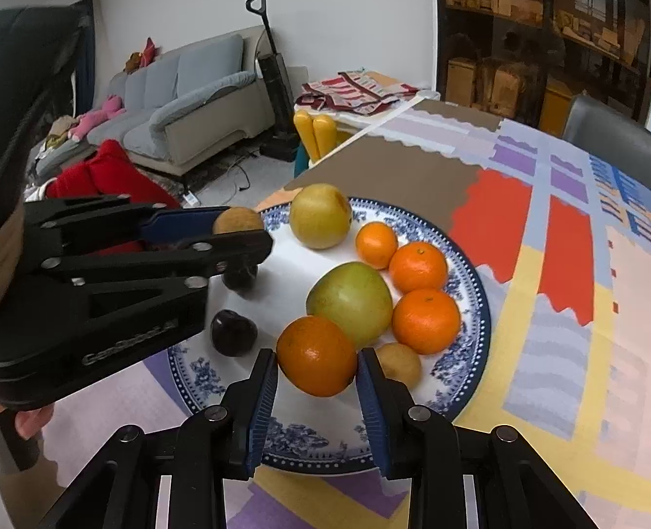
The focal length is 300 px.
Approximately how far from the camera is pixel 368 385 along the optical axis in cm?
9.3

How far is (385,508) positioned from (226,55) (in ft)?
7.237

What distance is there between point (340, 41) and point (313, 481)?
71.20 inches

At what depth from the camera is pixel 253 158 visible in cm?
190.8

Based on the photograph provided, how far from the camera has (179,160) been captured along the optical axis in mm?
1511

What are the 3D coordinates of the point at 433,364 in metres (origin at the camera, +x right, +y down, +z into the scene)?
(0.063, 0.057, 0.160)

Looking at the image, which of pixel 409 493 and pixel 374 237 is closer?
pixel 409 493

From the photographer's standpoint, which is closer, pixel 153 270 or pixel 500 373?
pixel 153 270

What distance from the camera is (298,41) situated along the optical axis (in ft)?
4.765

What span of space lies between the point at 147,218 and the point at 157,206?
0.40 inches

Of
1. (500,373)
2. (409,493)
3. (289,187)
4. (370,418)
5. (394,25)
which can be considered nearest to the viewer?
(370,418)

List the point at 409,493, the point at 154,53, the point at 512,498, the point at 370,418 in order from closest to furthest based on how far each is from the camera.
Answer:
the point at 512,498 → the point at 370,418 → the point at 409,493 → the point at 154,53

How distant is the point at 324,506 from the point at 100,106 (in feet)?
14.649

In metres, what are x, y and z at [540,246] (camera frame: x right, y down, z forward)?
(0.199, -0.019, 0.226)

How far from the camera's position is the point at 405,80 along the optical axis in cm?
131.1

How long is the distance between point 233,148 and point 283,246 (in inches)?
81.30

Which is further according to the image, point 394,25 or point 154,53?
point 154,53

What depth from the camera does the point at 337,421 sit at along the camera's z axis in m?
0.142

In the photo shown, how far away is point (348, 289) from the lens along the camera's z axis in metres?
0.153

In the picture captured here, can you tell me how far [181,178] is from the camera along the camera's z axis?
5.577 ft

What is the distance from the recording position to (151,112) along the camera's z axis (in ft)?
6.643

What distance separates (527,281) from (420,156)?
205 mm

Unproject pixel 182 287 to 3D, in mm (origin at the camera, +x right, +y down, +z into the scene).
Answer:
(-45, 7, 87)
